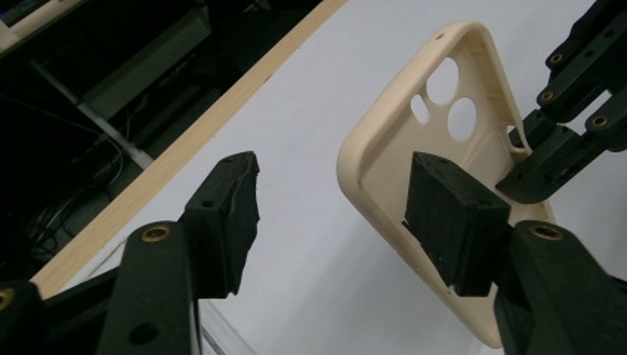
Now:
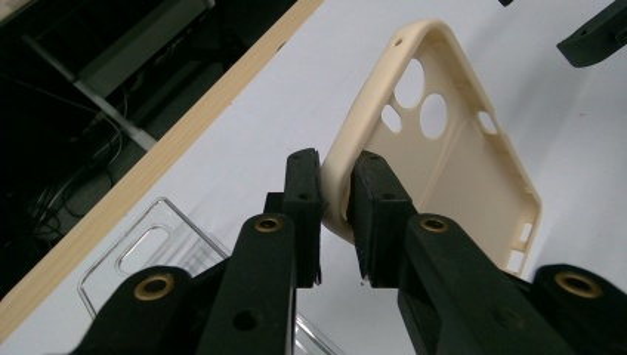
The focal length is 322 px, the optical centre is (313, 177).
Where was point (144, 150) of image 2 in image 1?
[142, 171]
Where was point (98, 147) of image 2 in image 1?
[99, 167]
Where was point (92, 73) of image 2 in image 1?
[96, 96]
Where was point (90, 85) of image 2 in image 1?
[94, 107]
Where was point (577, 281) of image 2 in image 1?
on the gripper
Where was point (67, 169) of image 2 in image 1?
[67, 189]
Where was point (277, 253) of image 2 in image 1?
on the gripper
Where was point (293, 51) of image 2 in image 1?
[278, 83]
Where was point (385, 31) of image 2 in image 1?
[366, 66]
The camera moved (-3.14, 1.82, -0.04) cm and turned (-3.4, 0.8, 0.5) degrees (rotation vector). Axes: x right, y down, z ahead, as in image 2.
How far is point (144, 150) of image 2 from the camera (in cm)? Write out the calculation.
In image 1: (142, 171)
Lens distortion: small
With the camera's turn undone = (142, 171) rotated by (3.4, -0.8, -0.5) degrees = (136, 153)
Shift in x = 136 − 144 = -8 px, too small to triangulate
Estimated depth ≈ 158.2 cm
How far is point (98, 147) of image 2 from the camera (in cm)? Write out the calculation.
In image 1: (99, 167)
Lens distortion: small
With the camera's turn undone = (99, 167) rotated by (3.4, -0.8, -0.5) degrees = (92, 150)
Shift in x = 92 − 98 = -6 px, too small to triangulate
Estimated depth ≈ 171.2 cm
